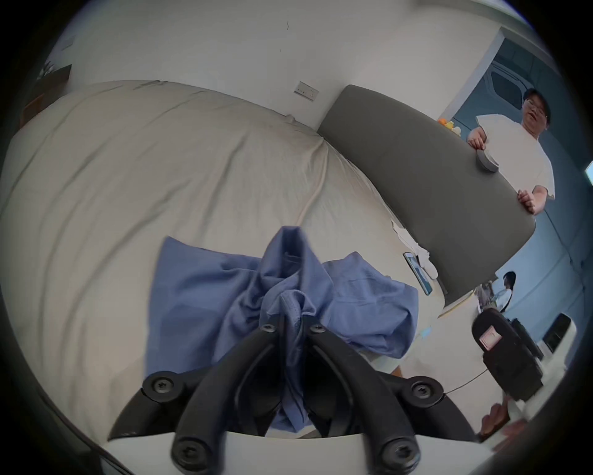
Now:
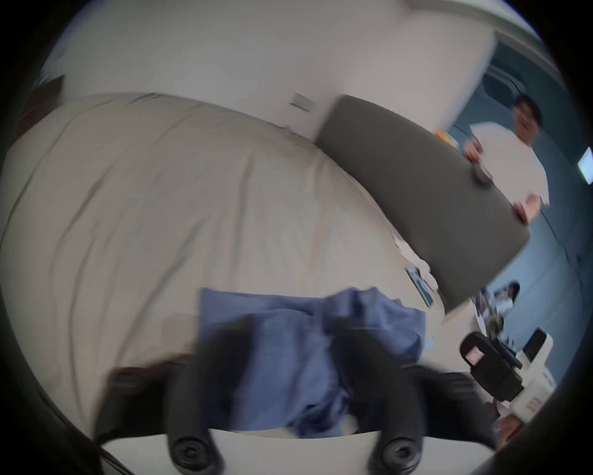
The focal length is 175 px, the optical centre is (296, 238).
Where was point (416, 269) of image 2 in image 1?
[415, 256]
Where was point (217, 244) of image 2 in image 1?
[192, 204]
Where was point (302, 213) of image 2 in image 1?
[290, 187]
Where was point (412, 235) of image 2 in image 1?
[412, 223]
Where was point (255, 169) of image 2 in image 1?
[247, 146]
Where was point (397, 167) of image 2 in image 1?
[399, 154]
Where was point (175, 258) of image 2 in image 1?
[149, 213]
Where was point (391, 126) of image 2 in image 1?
[393, 113]
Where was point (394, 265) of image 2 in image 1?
[390, 249]
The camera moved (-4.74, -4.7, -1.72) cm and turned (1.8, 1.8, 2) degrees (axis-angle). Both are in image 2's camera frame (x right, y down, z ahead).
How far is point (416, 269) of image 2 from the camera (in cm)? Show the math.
Match in image 1: (415, 256)
Lens distortion: too large to triangulate
Estimated depth ≈ 59.6 cm
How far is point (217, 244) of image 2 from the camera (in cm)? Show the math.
Match in image 1: (192, 204)
Lens distortion: too large to triangulate
Estimated depth ≈ 24.6 cm
